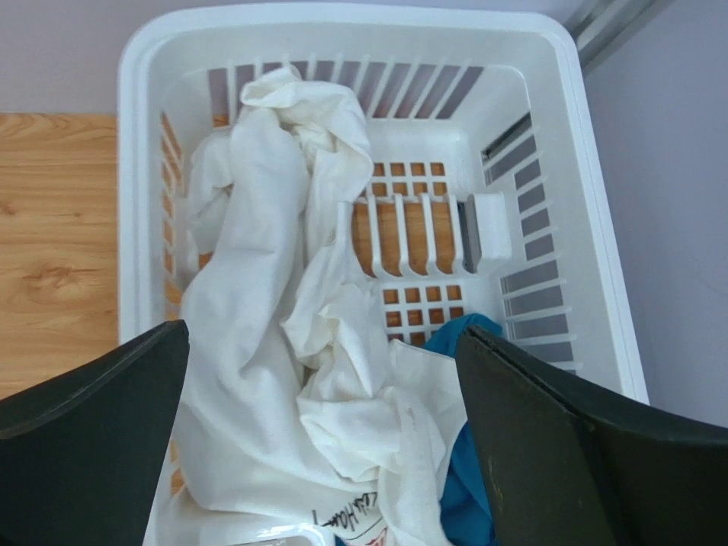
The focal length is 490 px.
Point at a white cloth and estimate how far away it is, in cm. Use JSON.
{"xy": [322, 451], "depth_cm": 30.4}
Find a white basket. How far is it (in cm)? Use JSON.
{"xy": [465, 77], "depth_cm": 39.5}
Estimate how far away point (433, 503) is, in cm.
28.3
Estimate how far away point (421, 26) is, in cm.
33.8
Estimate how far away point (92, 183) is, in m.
0.426
